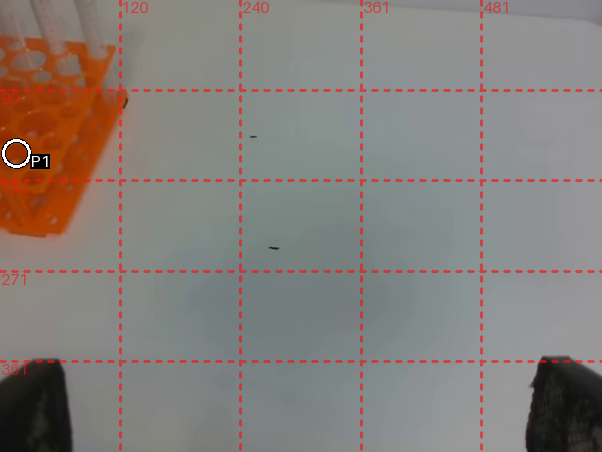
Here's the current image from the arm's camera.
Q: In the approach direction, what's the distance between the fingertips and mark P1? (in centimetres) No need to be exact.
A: About 35 cm.
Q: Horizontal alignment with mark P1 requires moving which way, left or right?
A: Left.
